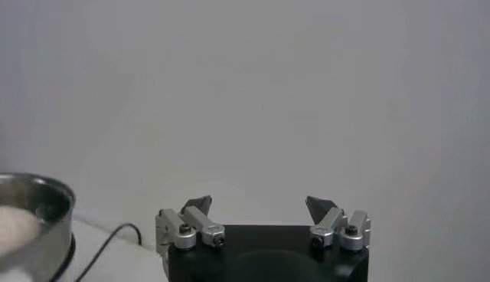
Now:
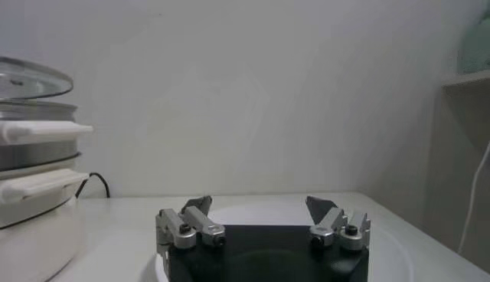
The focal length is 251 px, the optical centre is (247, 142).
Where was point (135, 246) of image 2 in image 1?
out of view
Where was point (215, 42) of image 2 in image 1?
[281, 104]
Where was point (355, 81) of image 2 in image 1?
out of view
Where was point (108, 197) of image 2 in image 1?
[140, 244]
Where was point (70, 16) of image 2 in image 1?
[130, 51]
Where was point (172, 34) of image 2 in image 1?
[230, 85]
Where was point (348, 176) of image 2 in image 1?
out of view
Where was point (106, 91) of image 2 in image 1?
[152, 137]
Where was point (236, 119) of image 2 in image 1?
[290, 206]
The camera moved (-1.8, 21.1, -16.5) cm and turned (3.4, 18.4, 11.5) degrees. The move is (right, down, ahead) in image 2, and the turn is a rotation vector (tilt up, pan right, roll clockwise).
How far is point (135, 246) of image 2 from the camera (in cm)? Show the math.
Match in image 1: out of view, so can't triangulate
Depth: about 40.5 cm
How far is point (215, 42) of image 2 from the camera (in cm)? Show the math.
Match in image 1: (281, 104)
Lens distortion: small
With the camera's turn undone = (281, 104) rotated by (-3.4, -18.4, -11.5) degrees = (193, 121)
Shift in y = 121 - 42 = 79 px
Pixels from centre = 121 - 142 = -21 px
Depth = (focal length * move down - pixels from centre * move ahead) / shift = (251 * 21.1 - (-21) * (-16.5)) / 79 = (5296.1 - 346.5) / 79 = 4949.6 / 79 = 62.7 cm
